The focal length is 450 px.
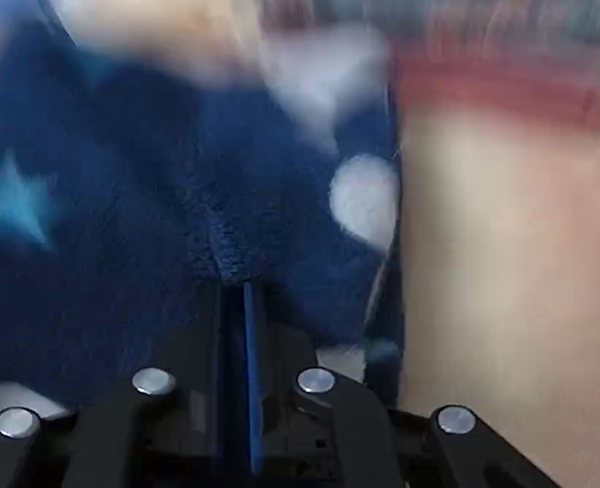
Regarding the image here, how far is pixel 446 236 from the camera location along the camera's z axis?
200 millimetres

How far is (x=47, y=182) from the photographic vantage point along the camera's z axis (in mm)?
123

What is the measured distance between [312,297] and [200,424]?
0.173 ft

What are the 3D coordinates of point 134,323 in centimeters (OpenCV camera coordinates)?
(-4.2, 2.1, 10.9)

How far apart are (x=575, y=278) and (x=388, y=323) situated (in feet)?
0.349

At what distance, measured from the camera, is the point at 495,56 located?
0.212 metres

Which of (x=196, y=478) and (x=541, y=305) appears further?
(x=541, y=305)

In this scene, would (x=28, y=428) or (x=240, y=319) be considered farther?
(x=240, y=319)

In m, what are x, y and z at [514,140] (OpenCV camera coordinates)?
(0.124, -0.054, 0.231)

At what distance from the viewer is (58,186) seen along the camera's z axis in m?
0.123

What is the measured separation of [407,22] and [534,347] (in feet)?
0.570

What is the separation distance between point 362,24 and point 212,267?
17.6 centimetres

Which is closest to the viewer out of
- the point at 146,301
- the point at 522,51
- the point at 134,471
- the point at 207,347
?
the point at 134,471

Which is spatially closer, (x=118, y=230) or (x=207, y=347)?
(x=207, y=347)

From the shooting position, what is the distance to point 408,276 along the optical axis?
192 mm

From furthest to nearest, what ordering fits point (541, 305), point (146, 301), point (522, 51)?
point (522, 51) > point (541, 305) > point (146, 301)

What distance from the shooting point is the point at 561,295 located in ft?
0.561

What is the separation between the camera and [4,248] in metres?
0.114

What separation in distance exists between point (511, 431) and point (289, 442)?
0.116 meters

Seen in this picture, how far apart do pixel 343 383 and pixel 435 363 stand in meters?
0.099

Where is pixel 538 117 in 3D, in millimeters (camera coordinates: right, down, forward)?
(139, -66, 225)

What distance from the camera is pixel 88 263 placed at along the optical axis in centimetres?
11.5

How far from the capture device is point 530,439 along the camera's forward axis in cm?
14.2
